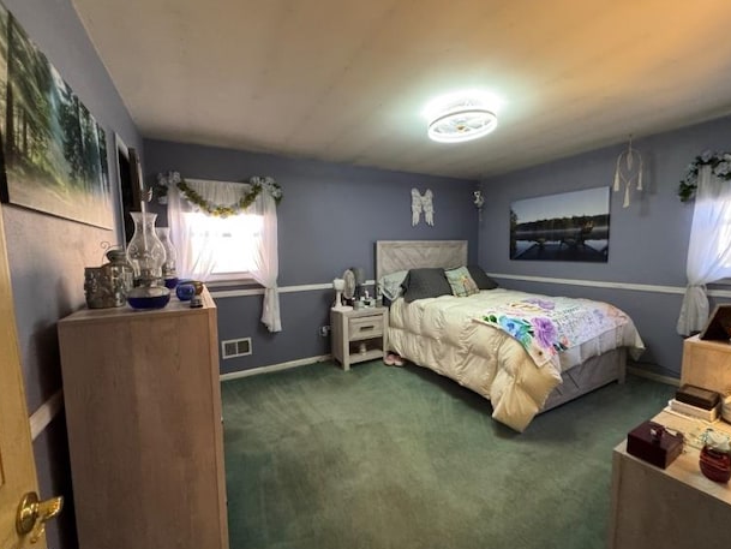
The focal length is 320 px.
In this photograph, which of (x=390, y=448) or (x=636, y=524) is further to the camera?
(x=390, y=448)

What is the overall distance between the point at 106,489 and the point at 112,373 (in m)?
0.37

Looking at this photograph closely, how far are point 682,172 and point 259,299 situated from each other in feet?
13.8

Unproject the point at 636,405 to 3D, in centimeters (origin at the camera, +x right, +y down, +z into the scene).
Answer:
(228, 110, 265)

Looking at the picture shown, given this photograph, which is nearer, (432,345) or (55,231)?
(55,231)

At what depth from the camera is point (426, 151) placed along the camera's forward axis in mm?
3420

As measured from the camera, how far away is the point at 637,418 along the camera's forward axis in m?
2.46

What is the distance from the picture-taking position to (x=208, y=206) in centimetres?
317

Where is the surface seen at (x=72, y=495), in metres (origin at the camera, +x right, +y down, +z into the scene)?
(-0.95, 0.72, 1.06)

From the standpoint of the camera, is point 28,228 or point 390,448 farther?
point 390,448

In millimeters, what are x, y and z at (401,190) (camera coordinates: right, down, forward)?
(483, -1116, 4302)

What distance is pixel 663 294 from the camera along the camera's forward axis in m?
3.03

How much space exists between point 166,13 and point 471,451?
284 cm

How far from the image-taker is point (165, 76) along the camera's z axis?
190 cm

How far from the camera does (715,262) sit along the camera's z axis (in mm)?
2671

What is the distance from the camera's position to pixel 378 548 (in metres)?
1.45

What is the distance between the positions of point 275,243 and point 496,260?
3.14m

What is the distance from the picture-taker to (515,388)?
90.9 inches

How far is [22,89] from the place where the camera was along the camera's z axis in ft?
2.94

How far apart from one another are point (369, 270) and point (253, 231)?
146 cm

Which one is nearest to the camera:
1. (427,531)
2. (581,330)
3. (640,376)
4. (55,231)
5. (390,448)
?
(55,231)

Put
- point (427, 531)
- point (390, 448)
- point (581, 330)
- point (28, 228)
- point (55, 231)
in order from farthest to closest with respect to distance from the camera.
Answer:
point (581, 330), point (390, 448), point (427, 531), point (55, 231), point (28, 228)

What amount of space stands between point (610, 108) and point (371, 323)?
2827 mm
